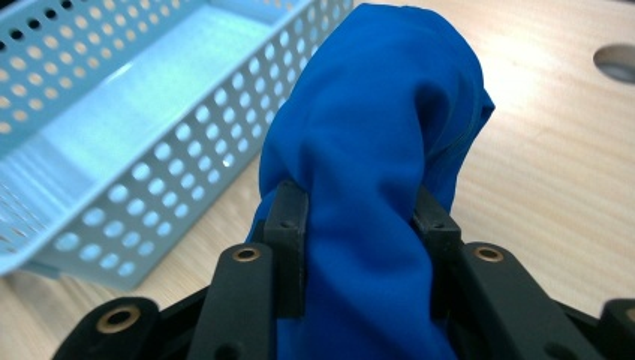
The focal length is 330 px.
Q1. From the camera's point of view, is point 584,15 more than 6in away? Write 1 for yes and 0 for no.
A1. 1

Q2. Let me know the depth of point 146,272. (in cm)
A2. Depth: 20.6cm.

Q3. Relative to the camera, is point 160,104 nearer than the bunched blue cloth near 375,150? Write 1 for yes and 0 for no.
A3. 0

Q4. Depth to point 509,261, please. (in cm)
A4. I'd estimate 6.7cm.

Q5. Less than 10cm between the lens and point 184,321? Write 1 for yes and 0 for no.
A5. 1

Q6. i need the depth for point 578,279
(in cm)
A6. I'd say 18.1cm.

